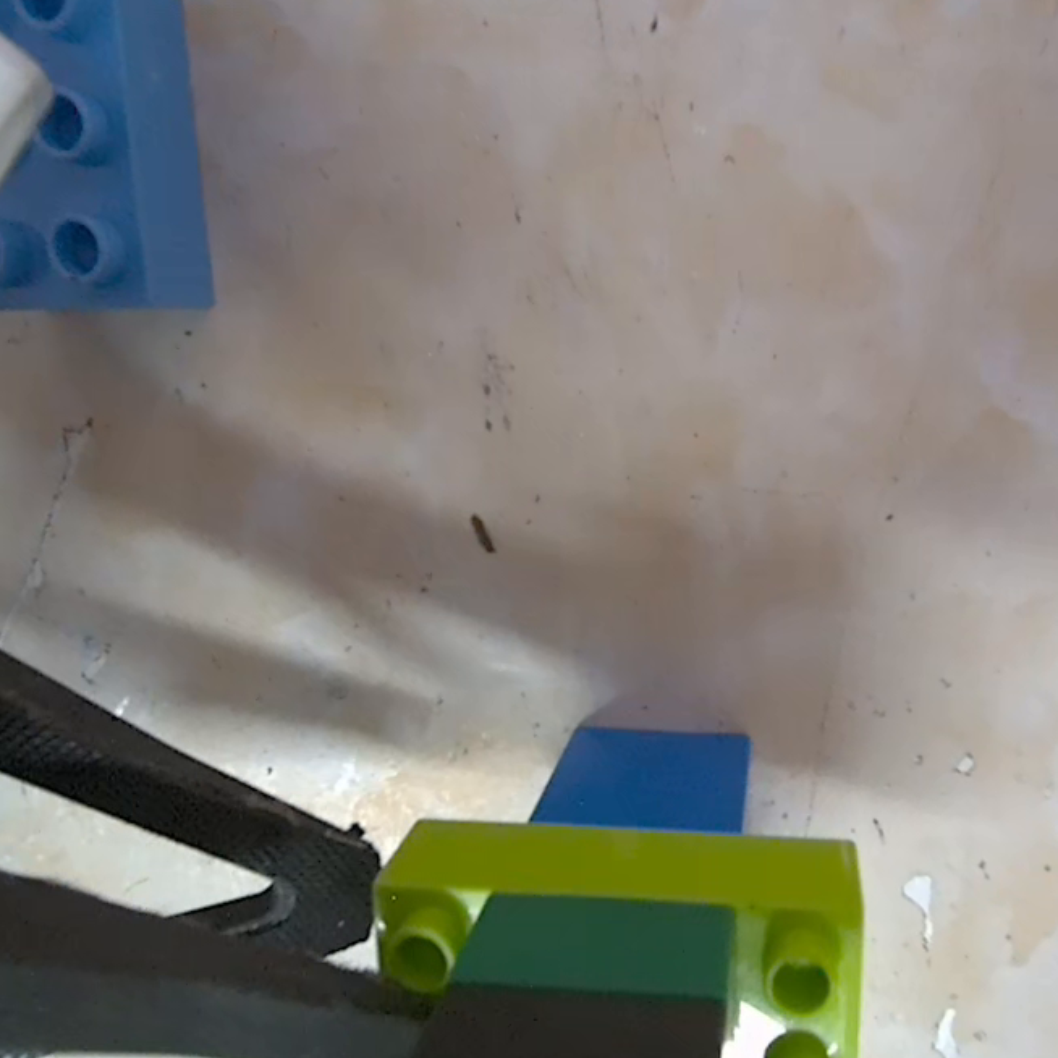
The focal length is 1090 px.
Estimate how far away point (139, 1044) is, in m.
0.112
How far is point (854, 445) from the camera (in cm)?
17.8
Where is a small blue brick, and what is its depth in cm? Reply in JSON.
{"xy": [667, 782], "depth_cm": 17.8}
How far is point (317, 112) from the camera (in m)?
0.174
